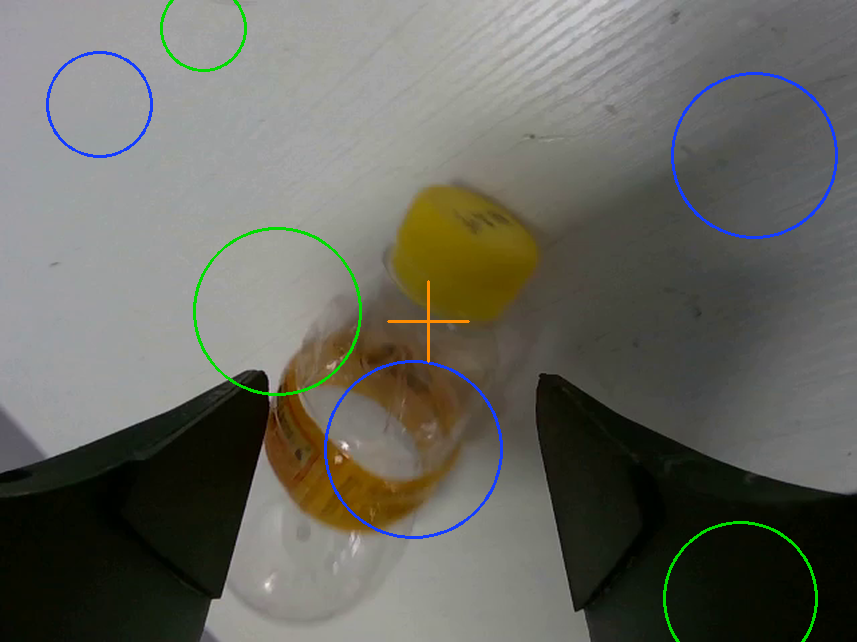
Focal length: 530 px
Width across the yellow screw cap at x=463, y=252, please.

3.2 centimeters

